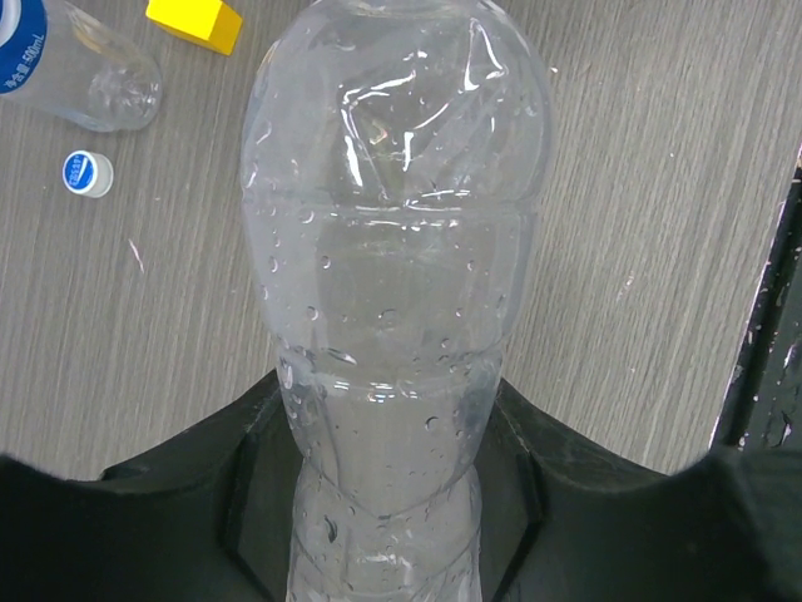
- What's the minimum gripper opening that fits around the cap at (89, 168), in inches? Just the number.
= 1.3
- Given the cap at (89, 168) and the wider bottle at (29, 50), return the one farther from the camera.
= cap
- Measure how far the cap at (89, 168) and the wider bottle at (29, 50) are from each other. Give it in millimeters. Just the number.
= 109
